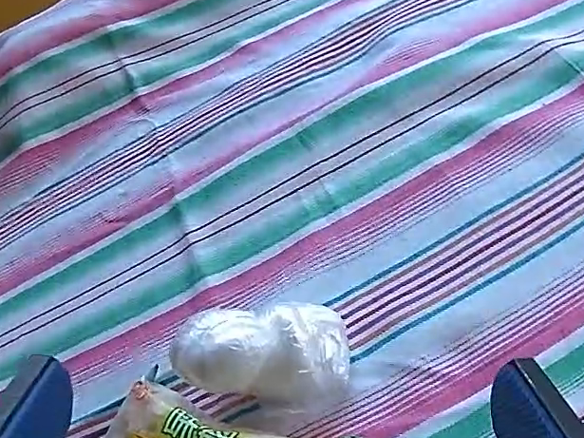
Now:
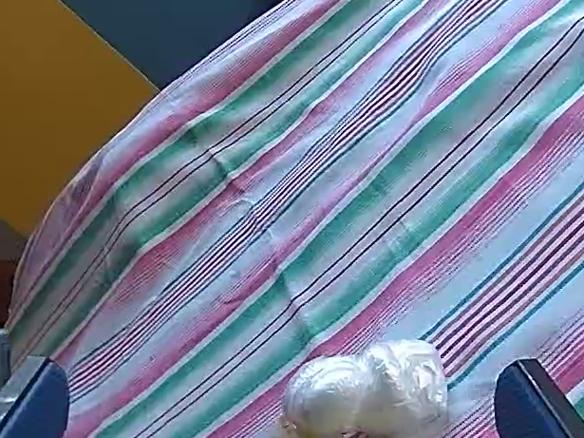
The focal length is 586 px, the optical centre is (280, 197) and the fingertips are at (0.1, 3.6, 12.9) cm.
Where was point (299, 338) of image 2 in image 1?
[187, 276]
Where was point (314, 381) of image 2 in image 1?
[215, 334]
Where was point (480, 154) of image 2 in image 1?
[418, 137]
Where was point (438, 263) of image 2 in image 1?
[355, 232]
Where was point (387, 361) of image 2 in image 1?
[296, 324]
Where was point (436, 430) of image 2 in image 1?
[332, 403]
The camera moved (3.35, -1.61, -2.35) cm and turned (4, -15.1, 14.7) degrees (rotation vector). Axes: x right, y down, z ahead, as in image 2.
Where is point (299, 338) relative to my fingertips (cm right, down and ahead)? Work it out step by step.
Same point in image 1: (187, 276)
Lens distortion: small
Corrected for the turn = (187, 276) rotated by (-4, 15.1, -14.7) degrees = (369, 319)
Shift in x = 369 - 299 = 70 px
Pixels from centre = 369 - 280 = 89 px
Depth = (focal length · move right - pixels from centre · move ahead) / shift = (586 · 3.35 - 89 · (-2.35)) / 70 = (1963.1 - (-209.15)) / 70 = 2172.25 / 70 = 31.0 cm
Right of the camera = (x - centre x) · depth / focal length = (299 - 280) · 31.0 / 586 = 1.0 cm
Down from the camera = (y - centre y) · depth / focal length = (338 - 197) · 31.0 / 586 = 7.5 cm
From the fingertips = (right, down, depth) - fingertips = (1.0, 7.5, 31.0) - (0.1, 3.6, 12.9) = (0.9, 3.9, 18.1) cm
Between the fingers? no
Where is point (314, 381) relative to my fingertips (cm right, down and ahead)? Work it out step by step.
Same point in image 1: (215, 334)
Lens distortion: small
Corrected for the turn = (215, 334) rotated by (-4, 15.1, -14.7) degrees = (413, 372)
Shift in x = 413 - 314 = 99 px
Pixels from centre = 413 - 280 = 133 px
Depth = (focal length · move right - pixels from centre · move ahead) / shift = (586 · 3.35 - 133 · (-2.35)) / 99 = (1963.1 - (-312.55)) / 99 = 2275.65 / 99 = 23.0 cm
Right of the camera ≈ 1.4 cm
Down from the camera ≈ 7.4 cm
From the fingertips = (right, down, depth) - fingertips = (1.4, 7.4, 23.0) - (0.1, 3.6, 12.9) = (1.3, 3.8, 10.1) cm
Between the fingers? no
